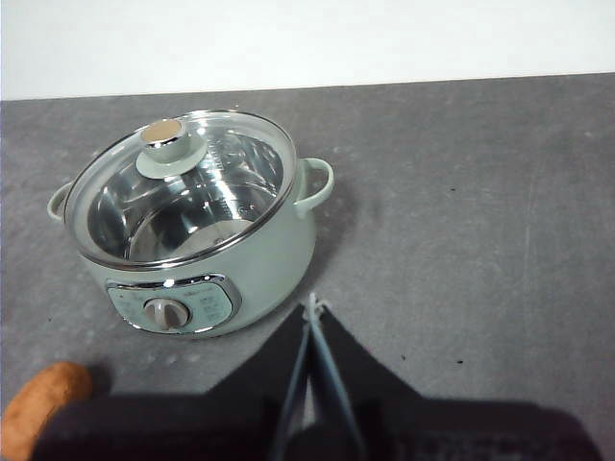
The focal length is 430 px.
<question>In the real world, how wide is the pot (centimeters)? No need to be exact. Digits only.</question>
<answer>22</answer>
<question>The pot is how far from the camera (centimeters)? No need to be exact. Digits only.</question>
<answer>36</answer>
